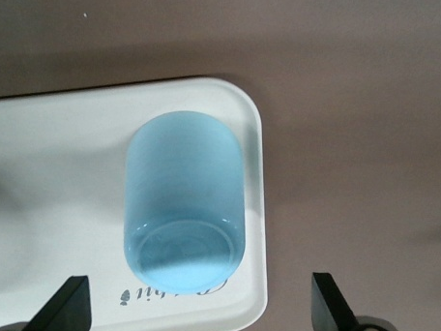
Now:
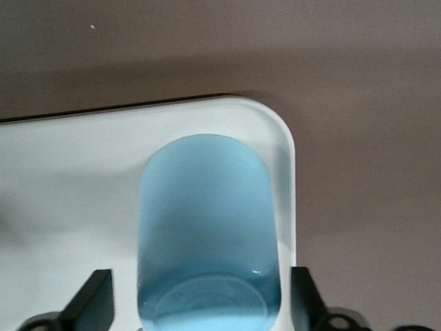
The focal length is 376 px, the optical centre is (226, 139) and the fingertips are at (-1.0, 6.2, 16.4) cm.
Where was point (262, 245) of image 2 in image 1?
[232, 205]
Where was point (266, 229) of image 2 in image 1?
[236, 193]
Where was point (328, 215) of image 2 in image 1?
[292, 185]
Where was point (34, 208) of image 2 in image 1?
[31, 178]
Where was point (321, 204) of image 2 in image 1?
[286, 175]
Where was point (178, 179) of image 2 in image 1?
[159, 146]
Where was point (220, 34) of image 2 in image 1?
[197, 23]
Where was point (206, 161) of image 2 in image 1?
[183, 132]
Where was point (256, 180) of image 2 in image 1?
[228, 151]
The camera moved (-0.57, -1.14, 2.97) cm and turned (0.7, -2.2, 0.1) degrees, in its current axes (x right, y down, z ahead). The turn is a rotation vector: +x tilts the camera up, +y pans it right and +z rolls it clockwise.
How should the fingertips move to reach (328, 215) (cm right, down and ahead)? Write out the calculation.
Match in image 1: (292, 185)
Lens distortion: small
Corrected for the turn = (292, 185) rotated by (-0.7, 2.2, -0.1) degrees = (307, 190)
Disparity in y = 190 − 215 = -25 px
Pixels from centre = 190 − 139 = 51 px
Depth = (focal length × move down − pixels from centre × move ahead) / disparity = (376 × (-1.14) − 51 × 2.97) / (-25) = (-428.64 − 151.47) / (-25) = -580.11 / (-25) = 23.2 cm
Right of the camera = (x − centre x) × depth / focal length = (328 − 226) × 23.2 / 376 = 6.3 cm
Down from the camera = (y − centre y) × depth / focal length = (215 − 139) × 23.2 / 376 = 4.7 cm
From the fingertips = (right, down, depth) − fingertips = (6.3, 4.7, 23.2) − (-1.0, 6.2, 16.4) = (7.3, -1.5, 6.8) cm
Between the fingers? no
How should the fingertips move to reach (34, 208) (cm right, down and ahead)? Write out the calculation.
Match in image 1: (31, 178)
Lens distortion: small
Corrected for the turn = (31, 178) rotated by (-0.7, 2.2, -0.1) degrees = (49, 182)
Disparity in y = 182 − 208 = -26 px
Pixels from centre = 182 − 139 = 43 px
Depth = (focal length × move down − pixels from centre × move ahead) / disparity = (376 × (-1.14) − 43 × 2.97) / (-26) = (-428.64 − 127.71) / (-26) = -556.35 / (-26) = 21.4 cm
Right of the camera = (x − centre x) × depth / focal length = (34 − 226) × 21.4 / 376 = -10.9 cm
Down from the camera = (y − centre y) × depth / focal length = (208 − 139) × 21.4 / 376 = 3.9 cm
From the fingertips = (right, down, depth) − fingertips = (-10.9, 3.9, 21.4) − (-1.0, 6.2, 16.4) = (-9.9, -2.3, 5.0) cm
Between the fingers? no
